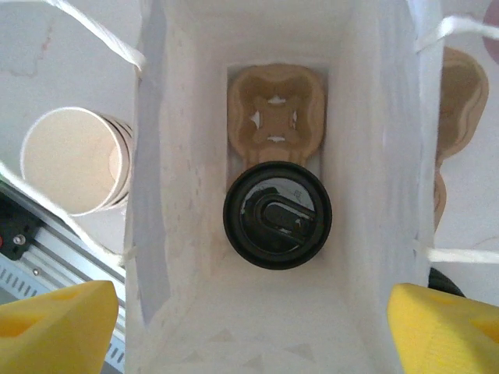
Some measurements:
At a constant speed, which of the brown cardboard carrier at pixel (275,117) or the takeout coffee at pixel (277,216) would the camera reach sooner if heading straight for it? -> the takeout coffee
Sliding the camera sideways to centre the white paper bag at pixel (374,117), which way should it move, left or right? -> right
